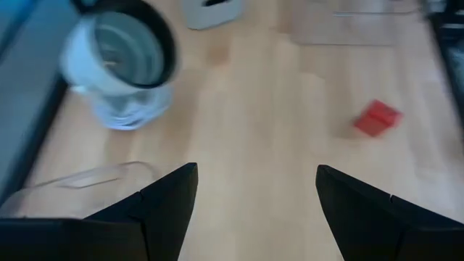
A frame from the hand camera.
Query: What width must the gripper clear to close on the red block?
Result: Approximately 2.3 in.
